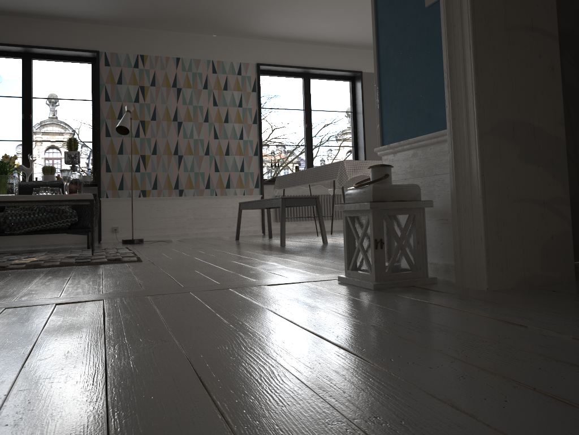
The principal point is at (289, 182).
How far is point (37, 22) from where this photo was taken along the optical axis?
6655 mm

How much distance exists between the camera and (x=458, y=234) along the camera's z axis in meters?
1.84

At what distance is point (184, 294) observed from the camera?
1892mm

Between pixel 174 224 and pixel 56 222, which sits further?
pixel 174 224

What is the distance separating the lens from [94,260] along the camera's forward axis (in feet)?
11.2

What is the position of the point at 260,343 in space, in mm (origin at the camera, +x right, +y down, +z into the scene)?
(-66, 363, 1136)

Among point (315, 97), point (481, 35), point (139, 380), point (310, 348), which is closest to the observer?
point (139, 380)

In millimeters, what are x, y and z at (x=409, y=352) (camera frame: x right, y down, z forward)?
(244, 343, 1014)

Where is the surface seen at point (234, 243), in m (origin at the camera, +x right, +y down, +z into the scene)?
(-0.60, 0.65, 5.43)

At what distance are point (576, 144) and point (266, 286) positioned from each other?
1750 millimetres

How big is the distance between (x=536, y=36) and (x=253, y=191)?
19.3 feet

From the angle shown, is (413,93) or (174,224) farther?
(174,224)

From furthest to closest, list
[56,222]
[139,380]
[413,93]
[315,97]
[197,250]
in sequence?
1. [315,97]
2. [56,222]
3. [197,250]
4. [413,93]
5. [139,380]

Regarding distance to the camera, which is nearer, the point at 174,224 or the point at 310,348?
the point at 310,348

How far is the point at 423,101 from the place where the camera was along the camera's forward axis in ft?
6.95

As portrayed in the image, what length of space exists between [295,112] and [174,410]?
41.3 meters

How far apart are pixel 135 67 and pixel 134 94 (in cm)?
40

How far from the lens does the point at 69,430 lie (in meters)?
0.69

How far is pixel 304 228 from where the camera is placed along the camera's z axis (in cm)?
810

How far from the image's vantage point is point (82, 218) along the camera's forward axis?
5.15 metres

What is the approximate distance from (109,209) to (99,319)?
5634 millimetres

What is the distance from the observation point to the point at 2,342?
123 cm

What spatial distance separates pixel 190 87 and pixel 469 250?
20.1 feet
